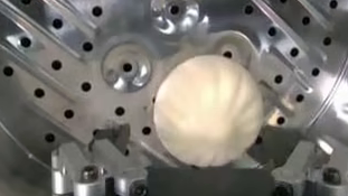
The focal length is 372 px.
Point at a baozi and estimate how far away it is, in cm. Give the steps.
Pixel: (208, 110)
Endpoints: (154, 110), (264, 110)
Size in pixels = 264 - 154 = 110 px
True size: about 7.3 cm
Depth = focal length * true size / size in pixels = 372 * 7.3 / 110 = 24.7 cm
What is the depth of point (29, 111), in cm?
24.8
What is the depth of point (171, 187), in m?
0.15
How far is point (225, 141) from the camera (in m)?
0.24
